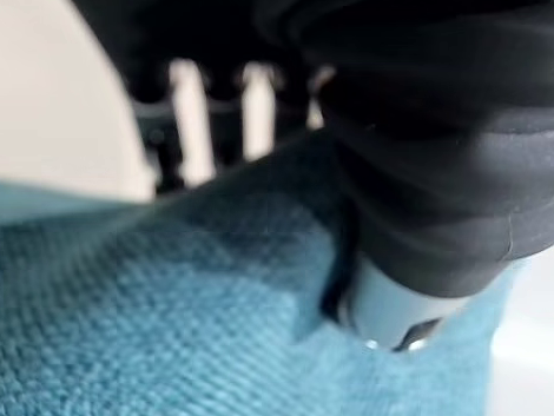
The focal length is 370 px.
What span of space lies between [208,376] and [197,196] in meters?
0.04

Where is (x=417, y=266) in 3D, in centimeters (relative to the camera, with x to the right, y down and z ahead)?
(2.4, 1.0, 6.4)

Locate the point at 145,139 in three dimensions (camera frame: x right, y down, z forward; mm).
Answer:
(-44, -22, 124)

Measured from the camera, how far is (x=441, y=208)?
6.2 cm

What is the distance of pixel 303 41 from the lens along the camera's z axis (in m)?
0.07

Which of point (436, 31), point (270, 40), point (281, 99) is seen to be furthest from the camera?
point (281, 99)

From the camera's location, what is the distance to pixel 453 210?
0.06 m

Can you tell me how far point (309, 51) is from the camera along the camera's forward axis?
68 millimetres

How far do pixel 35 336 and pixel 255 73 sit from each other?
85mm

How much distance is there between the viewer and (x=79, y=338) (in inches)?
2.70

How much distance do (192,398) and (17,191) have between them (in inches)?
3.20

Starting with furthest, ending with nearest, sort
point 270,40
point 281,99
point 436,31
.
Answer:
point 281,99 > point 270,40 > point 436,31

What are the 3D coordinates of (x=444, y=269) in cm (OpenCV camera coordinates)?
(2.9, 1.1, 6.3)

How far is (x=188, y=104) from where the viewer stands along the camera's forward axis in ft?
0.41

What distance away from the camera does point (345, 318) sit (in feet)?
0.27

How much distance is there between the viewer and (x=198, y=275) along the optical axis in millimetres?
74

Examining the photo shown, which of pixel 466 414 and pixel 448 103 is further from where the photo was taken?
pixel 466 414

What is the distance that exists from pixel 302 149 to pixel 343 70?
0.02 metres

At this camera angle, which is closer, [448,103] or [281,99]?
[448,103]

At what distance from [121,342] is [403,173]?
6.0 centimetres

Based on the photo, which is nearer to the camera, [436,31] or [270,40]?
[436,31]

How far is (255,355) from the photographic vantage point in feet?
0.24

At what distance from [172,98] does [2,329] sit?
3.03 inches
